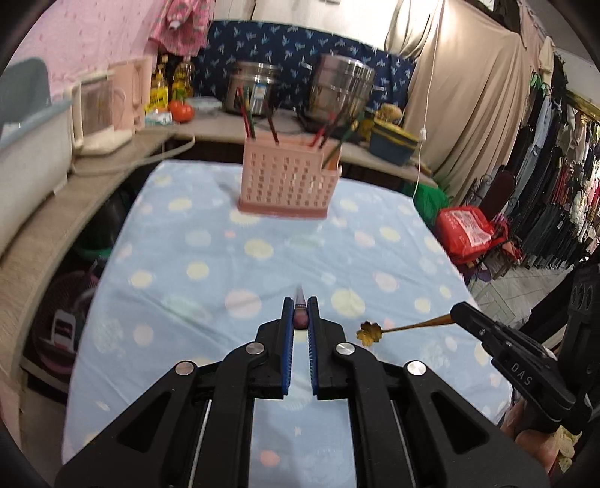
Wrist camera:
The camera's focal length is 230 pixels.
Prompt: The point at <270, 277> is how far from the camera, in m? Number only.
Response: 0.336

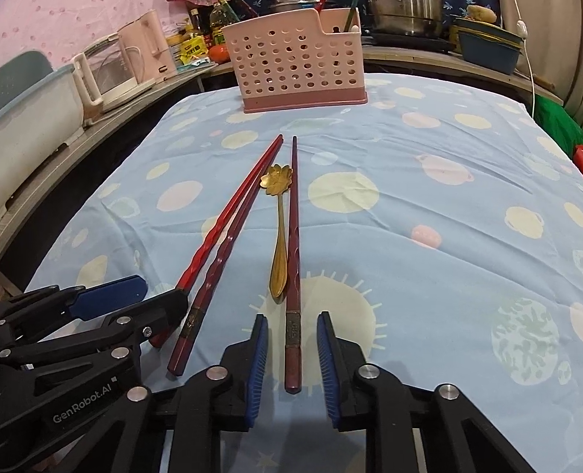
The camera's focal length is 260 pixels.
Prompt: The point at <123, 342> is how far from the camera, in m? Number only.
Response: 0.085

